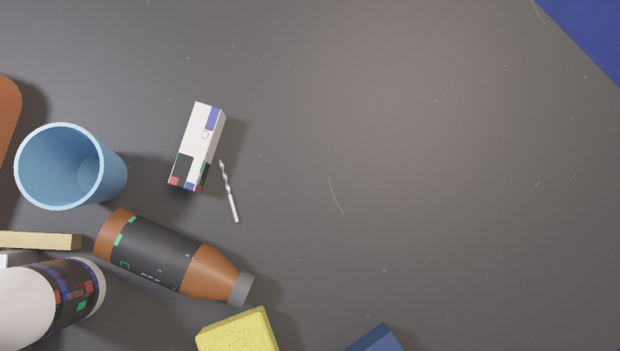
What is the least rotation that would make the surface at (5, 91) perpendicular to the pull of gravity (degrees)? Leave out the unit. 90
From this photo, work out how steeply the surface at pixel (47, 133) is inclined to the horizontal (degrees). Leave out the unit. 82
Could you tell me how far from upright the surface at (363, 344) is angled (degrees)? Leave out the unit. 0
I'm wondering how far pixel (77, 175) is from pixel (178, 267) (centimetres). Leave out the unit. 13.7
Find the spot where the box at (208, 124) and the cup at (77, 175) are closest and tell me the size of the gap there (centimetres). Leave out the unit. 4.2
